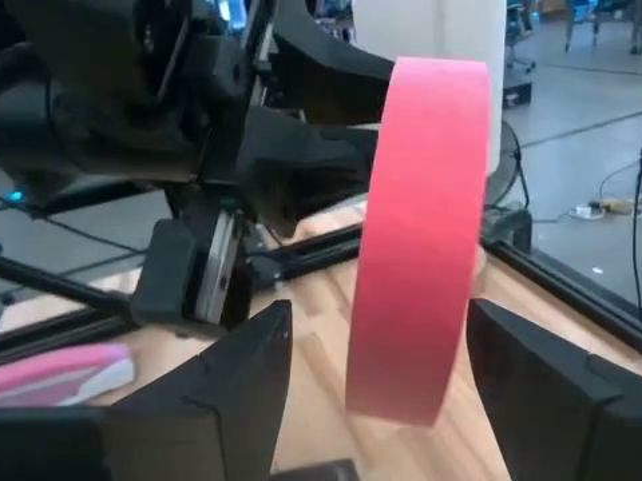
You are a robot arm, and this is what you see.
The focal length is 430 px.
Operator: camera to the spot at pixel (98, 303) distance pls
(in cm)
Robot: 59.2 centimetres, roughly.
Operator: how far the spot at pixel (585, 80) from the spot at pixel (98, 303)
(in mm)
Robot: 5489 millimetres or so.
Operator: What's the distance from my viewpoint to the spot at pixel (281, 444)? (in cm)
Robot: Its depth is about 42.2 centimetres.
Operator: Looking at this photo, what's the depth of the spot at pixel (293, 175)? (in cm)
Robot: Looks like 17.3 centimetres.
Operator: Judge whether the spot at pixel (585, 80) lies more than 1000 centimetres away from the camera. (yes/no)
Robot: no
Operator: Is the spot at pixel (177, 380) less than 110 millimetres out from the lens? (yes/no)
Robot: yes
